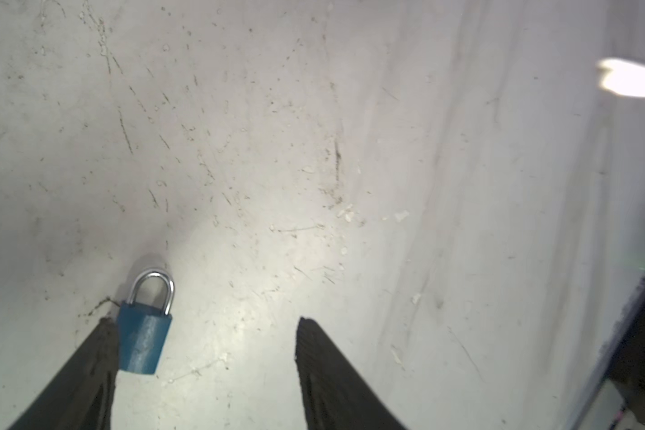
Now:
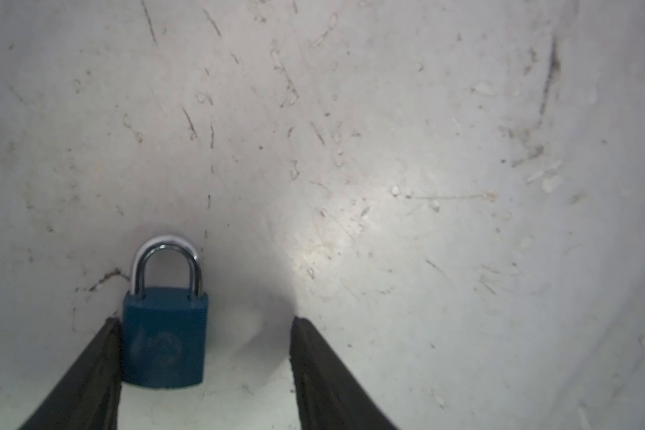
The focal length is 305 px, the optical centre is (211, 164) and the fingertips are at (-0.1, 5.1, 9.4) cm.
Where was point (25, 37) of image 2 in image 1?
[52, 153]
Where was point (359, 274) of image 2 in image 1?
[259, 281]
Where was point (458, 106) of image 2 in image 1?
[297, 179]
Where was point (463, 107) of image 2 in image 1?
[300, 179]
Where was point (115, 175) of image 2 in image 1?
[107, 233]
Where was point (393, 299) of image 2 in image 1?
[279, 294]
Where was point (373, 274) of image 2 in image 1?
[266, 279]
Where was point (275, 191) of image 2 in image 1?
[205, 234]
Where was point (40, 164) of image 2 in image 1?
[57, 231]
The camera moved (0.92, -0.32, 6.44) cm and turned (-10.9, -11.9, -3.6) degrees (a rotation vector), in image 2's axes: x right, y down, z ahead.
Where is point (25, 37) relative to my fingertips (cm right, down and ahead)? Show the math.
Match in image 1: (52, 153)
Lens distortion: small
Without the rotation = (52, 153) rotated by (10.9, 11.9, 3.6) degrees = (125, 89)
Parallax in x = 125 - 25 = 100 px
Pixels from centre = 125 - 211 = -86 px
Depth = (focal length * move right - pixels from centre * move ahead) / parallax = (305 * 0.92 - (-86) * 6.44) / 100 = (280.6 - (-553.84)) / 100 = 834.44 / 100 = 8.3 cm
Right of the camera ≈ -5.1 cm
Down from the camera ≈ -3.2 cm
Offset = (right, down, depth) - fingertips = (-5.1, -3.2, 8.3) - (-0.1, 5.1, 9.4) = (-5.0, -8.3, -1.1) cm
Between the fingers? no
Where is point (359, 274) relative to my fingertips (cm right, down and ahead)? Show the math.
Match in image 1: (259, 281)
Lens distortion: small, but non-square pixels can throw off triangulation
Depth ≈ 9.6 cm
Right of the camera ≈ 4.7 cm
Down from the camera ≈ 3.3 cm
Offset = (right, down, depth) - fingertips = (4.7, 3.3, 9.6) - (-0.1, 5.1, 9.4) = (4.8, -1.8, 0.2) cm
Between the fingers? maybe
